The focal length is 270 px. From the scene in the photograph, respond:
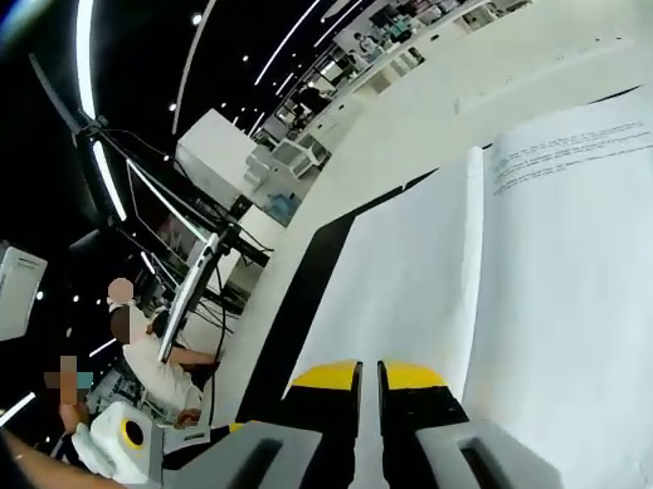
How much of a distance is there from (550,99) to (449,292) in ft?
0.726

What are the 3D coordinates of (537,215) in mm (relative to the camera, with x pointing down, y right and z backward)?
(-17, 117, -114)

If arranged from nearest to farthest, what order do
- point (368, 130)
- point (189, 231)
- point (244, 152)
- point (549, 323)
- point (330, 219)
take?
point (549, 323), point (330, 219), point (189, 231), point (368, 130), point (244, 152)

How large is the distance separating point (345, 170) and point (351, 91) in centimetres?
227.1

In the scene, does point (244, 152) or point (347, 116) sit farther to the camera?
point (244, 152)

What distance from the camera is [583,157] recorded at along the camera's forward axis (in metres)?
0.099

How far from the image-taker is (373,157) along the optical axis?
0.451 m

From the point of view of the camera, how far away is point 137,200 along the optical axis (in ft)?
1.753

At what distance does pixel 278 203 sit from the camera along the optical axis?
3915 mm

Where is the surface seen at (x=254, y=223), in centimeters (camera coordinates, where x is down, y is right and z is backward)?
(-16.1, -54.9, -197.0)

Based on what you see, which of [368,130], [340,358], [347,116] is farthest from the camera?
[347,116]

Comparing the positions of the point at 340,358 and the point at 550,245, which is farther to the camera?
the point at 340,358

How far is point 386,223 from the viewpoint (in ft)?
0.885

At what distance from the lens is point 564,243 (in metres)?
0.092

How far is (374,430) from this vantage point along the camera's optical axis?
0.413 ft

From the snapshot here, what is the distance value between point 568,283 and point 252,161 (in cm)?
396.0

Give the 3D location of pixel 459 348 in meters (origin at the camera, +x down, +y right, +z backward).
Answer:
(0.054, 0.066, -0.115)

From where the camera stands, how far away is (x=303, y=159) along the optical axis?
3079 millimetres

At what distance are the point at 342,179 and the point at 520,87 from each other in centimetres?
36.1

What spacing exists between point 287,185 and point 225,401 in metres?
3.451

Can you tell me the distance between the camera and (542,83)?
177mm

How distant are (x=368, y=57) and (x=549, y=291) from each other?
18.839ft

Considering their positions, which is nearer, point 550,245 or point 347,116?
point 550,245
